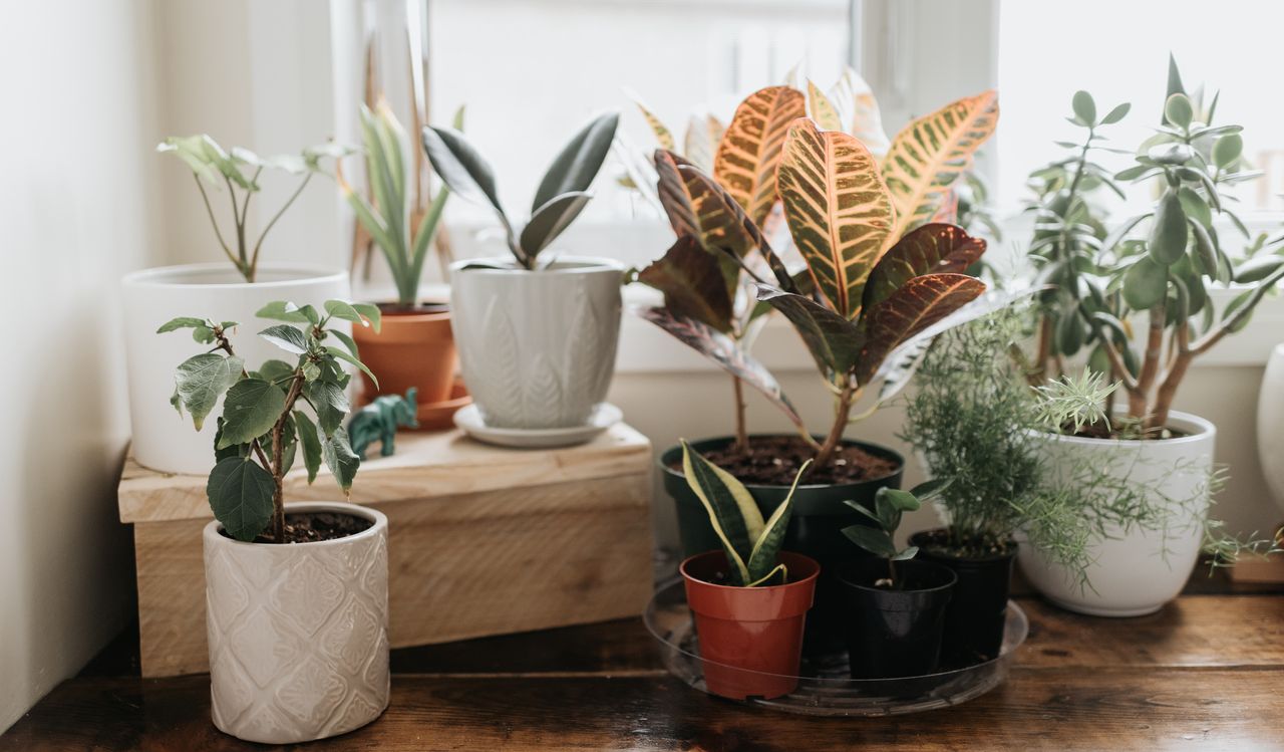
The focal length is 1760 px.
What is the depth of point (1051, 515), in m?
1.235
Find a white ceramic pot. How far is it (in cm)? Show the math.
Location: (299, 632)
Opposite edges: (271, 742), (330, 503)
Apparent span = sqrt((330 - 271)^2 + (742 - 503)^2) = 246 px
True span: about 15.7 cm
Distance from the camera = focal length * true span / apparent span = 1760 * 15.7 / 246 = 112.3 cm
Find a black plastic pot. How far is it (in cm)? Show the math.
Location: (801, 531)
Opposite edges: (660, 469), (868, 557)
Apparent span = sqrt((868 - 660)^2 + (557 - 469)^2) = 226 px
True span: about 16.0 cm
Distance from the camera = focal length * true span / apparent span = 1760 * 16.0 / 226 = 124.6 cm
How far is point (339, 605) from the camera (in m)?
1.128
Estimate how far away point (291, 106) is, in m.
1.434
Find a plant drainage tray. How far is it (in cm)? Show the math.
Location: (833, 669)
Opposite edges: (651, 634), (998, 684)
Apparent span = sqrt((998 - 651)^2 + (684 - 634)^2) = 351 px
True span: about 24.0 cm
Distance from the camera = focal length * true span / apparent span = 1760 * 24.0 / 351 = 120.3 cm
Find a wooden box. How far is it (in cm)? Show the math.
Location: (439, 540)
Opposite edges: (138, 567), (647, 521)
Apparent span = sqrt((647 - 138)^2 + (567 - 521)^2) = 511 px
True span: about 37.8 cm
Distance from the camera = focal length * true span / apparent span = 1760 * 37.8 / 511 = 130.2 cm
